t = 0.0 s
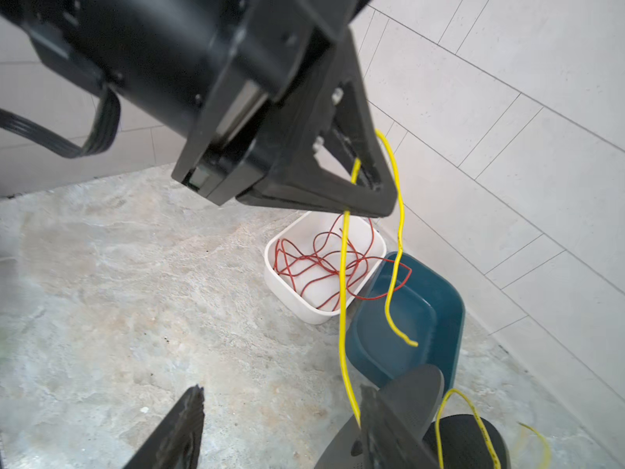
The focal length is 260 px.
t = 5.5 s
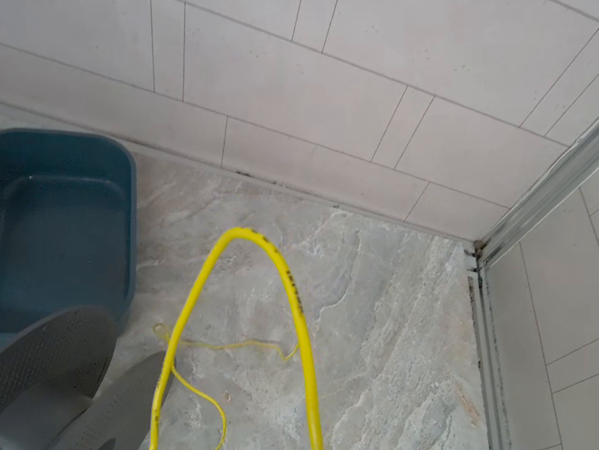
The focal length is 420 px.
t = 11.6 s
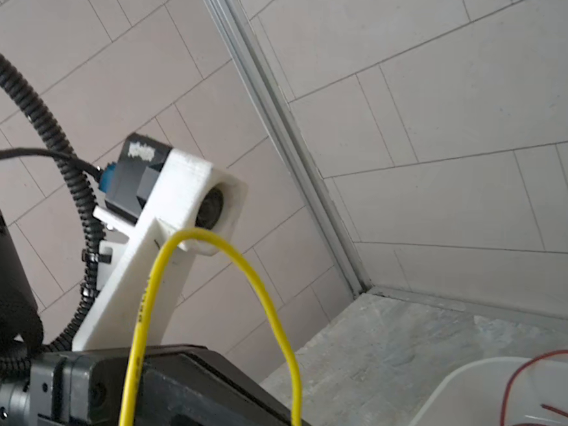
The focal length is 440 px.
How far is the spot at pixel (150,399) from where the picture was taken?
The scene depth at the spot at pixel (150,399) is 14.0 cm.
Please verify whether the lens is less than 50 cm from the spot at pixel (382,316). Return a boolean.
False
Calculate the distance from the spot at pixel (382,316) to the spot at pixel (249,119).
The direct distance between the spot at pixel (382,316) and the spot at pixel (249,119) works out to 36.3 cm.
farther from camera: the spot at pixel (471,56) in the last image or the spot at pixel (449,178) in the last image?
Out of the spot at pixel (471,56) in the last image and the spot at pixel (449,178) in the last image, the one further from the camera is the spot at pixel (449,178) in the last image.
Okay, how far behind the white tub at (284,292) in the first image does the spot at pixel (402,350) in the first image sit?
With the white tub at (284,292) in the first image set to zero depth, the spot at pixel (402,350) in the first image sits at 6.4 cm.
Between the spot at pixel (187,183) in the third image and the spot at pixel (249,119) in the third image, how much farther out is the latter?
The camera's distance to the spot at pixel (249,119) in the third image is greater than its distance to the spot at pixel (187,183) in the third image by 63.0 cm.
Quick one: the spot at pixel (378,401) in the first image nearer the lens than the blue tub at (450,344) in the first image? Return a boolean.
True
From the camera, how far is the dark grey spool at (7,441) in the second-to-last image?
The distance between the camera and the dark grey spool at (7,441) in the second-to-last image comes out to 26.6 cm.
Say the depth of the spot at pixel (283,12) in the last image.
From where the picture was taken, the spot at pixel (283,12) in the last image is about 69.5 cm away.
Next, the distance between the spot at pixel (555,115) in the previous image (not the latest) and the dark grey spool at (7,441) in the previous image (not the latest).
The direct distance between the spot at pixel (555,115) in the previous image (not the latest) and the dark grey spool at (7,441) in the previous image (not the latest) works out to 63.8 cm.
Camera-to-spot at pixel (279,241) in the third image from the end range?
The distance between the camera and the spot at pixel (279,241) in the third image from the end comes out to 46.8 cm.
